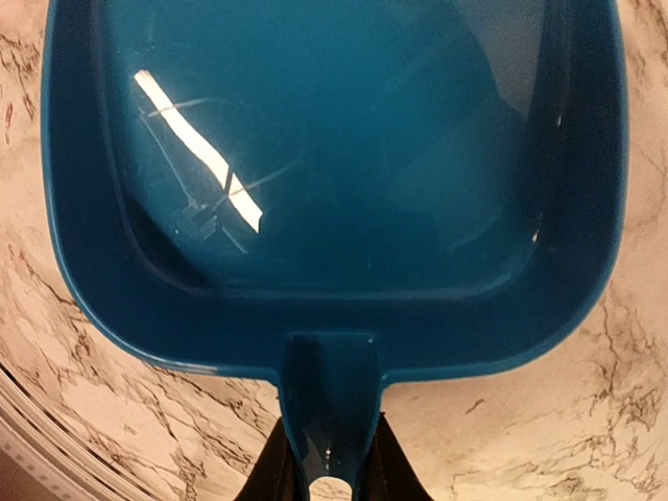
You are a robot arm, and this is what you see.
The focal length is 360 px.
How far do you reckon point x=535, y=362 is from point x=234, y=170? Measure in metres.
I get 0.103 m.

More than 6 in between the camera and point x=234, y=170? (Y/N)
N

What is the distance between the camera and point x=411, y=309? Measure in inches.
Somewhere near 3.1 in.

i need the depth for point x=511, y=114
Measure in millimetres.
Roughly 70 mm from the viewpoint.

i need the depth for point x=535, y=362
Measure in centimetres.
Depth: 9.6 cm.

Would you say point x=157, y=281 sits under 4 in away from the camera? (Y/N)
Y

